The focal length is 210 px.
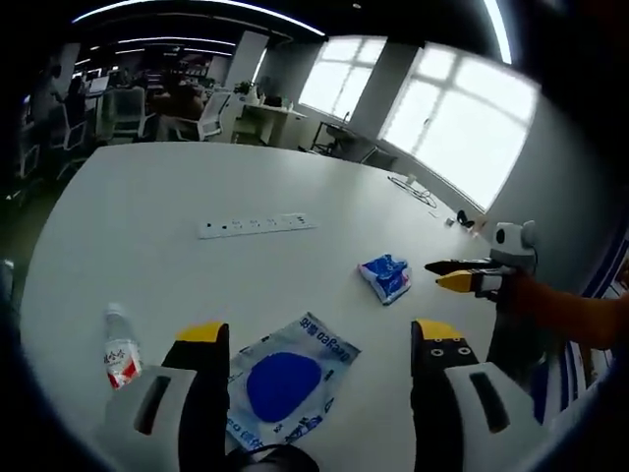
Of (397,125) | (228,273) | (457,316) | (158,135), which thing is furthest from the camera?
(397,125)

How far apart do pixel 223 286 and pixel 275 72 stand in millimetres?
6395

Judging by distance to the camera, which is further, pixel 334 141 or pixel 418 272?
pixel 334 141

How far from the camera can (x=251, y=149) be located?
2.696 feet

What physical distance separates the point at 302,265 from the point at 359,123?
3.051 m

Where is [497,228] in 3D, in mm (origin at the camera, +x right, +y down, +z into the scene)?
(290, -8, 246)

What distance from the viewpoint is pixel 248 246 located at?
15.18 inches

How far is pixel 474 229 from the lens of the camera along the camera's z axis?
1283mm

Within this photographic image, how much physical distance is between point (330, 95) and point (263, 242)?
386.8 centimetres

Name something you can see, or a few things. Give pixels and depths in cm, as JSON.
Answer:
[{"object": "white table", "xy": [147, 216], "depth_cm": 32.1}]

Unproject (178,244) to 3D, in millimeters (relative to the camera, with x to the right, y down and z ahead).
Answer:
(-258, 19, 313)

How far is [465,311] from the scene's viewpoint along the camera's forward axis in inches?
18.62

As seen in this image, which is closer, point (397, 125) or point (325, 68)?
point (397, 125)

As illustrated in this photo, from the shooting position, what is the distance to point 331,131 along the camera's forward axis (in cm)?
280.9

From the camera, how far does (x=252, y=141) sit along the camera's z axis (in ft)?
11.894

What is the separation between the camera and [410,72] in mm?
2014

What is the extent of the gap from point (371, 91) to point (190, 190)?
3116 millimetres

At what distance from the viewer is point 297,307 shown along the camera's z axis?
319 mm
